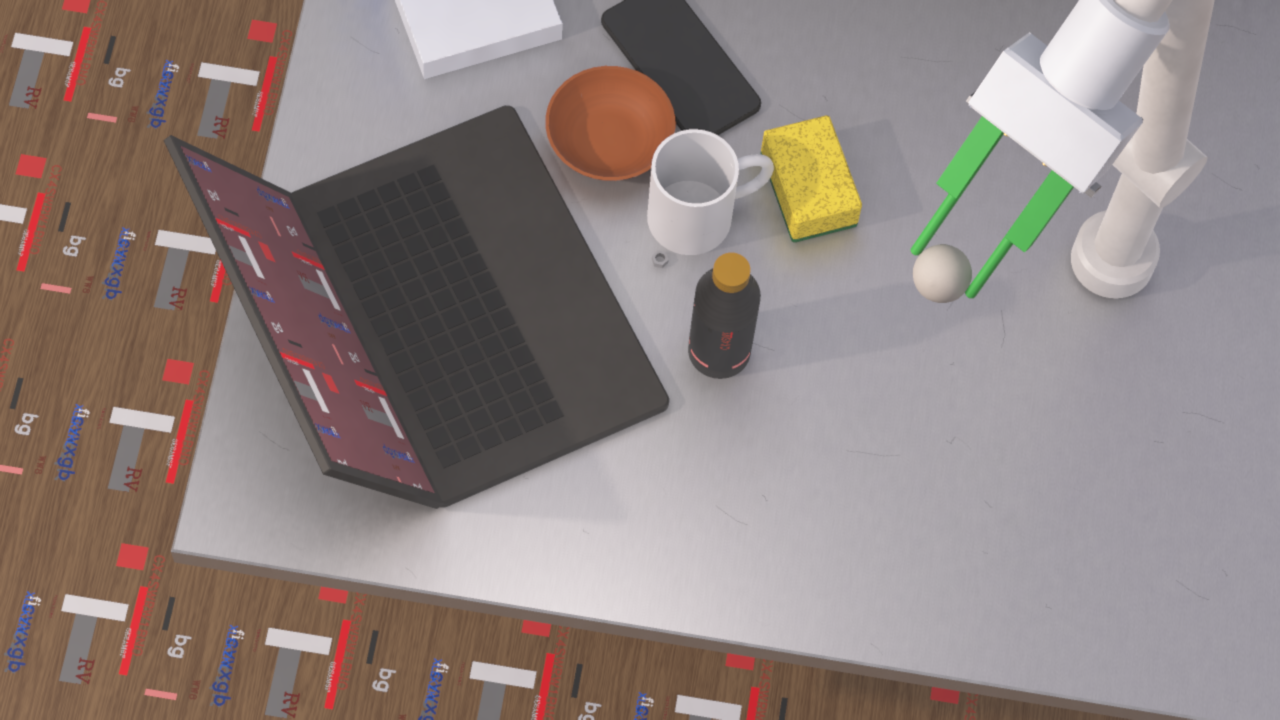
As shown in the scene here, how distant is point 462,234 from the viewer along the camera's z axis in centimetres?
247.1

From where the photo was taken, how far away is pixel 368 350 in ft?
7.95

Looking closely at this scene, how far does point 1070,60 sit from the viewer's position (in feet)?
6.36

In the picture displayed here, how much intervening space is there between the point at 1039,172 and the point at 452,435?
576 millimetres

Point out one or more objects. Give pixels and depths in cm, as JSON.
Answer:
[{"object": "bowl", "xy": [609, 122], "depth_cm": 253.1}, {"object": "ball", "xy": [942, 273], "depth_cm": 205.5}]

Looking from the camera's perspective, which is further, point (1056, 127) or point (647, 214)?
point (647, 214)

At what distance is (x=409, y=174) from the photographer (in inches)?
98.14

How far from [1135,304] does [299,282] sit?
721mm

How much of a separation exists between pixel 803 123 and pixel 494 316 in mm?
321

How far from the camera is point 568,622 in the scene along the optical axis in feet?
7.75

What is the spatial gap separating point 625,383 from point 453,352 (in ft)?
0.49

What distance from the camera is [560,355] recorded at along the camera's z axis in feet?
7.97

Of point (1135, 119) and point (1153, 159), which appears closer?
point (1135, 119)

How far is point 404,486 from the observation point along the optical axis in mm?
2312

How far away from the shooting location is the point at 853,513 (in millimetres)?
2394

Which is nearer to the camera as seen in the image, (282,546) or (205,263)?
(282,546)

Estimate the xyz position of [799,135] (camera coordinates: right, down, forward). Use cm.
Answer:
(13.9, -19.5, 249.1)

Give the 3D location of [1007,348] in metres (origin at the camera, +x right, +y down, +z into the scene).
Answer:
(0.316, -0.010, 2.461)
